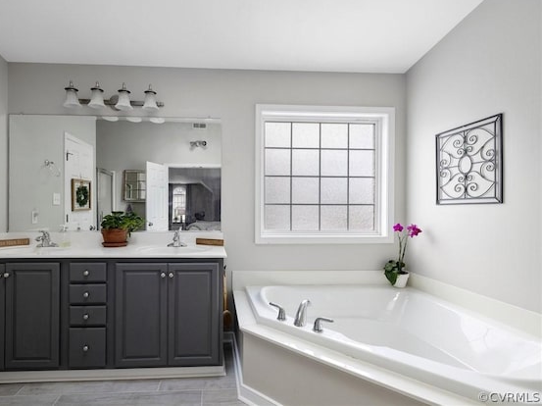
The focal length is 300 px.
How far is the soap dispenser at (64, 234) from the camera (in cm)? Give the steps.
Opposite edges: (62, 224), (64, 247)
True size: about 19.7 cm
Apparent size = sqrt((64 - 62)^2 + (247 - 224)^2) = 23 px
Distance = focal length * true size / apparent size = 300 * 19.7 / 23 = 257.0 cm
